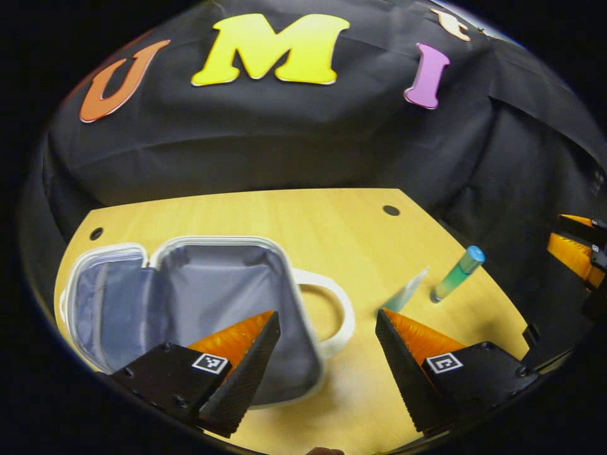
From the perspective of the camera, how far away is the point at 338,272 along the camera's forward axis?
0.335m

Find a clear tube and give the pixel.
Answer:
[406,294]

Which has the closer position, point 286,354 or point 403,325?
point 403,325

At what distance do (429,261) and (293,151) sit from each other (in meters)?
0.437

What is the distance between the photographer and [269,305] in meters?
0.258

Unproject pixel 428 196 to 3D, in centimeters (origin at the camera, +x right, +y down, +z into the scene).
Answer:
(45.7, -13.6, 62.9)

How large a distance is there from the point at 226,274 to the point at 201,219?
194 mm

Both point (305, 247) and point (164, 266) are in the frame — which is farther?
point (305, 247)

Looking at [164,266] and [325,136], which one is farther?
[325,136]

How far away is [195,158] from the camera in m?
0.413

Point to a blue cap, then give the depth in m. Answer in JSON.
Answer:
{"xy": [475, 255], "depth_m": 0.205}

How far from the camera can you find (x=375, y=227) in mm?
447

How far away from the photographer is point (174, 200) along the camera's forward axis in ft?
1.502

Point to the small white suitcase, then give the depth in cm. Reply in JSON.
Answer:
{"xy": [181, 297], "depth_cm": 24.0}

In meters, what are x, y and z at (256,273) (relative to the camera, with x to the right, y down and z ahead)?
(-0.074, 0.080, 0.296)

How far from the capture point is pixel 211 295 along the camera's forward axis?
25.5 cm

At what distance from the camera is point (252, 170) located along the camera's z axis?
480 millimetres

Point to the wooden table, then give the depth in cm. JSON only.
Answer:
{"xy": [307, 221], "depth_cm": 44.4}

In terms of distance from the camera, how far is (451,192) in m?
0.594

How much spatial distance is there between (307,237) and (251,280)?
0.160m

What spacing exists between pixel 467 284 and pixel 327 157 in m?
0.499
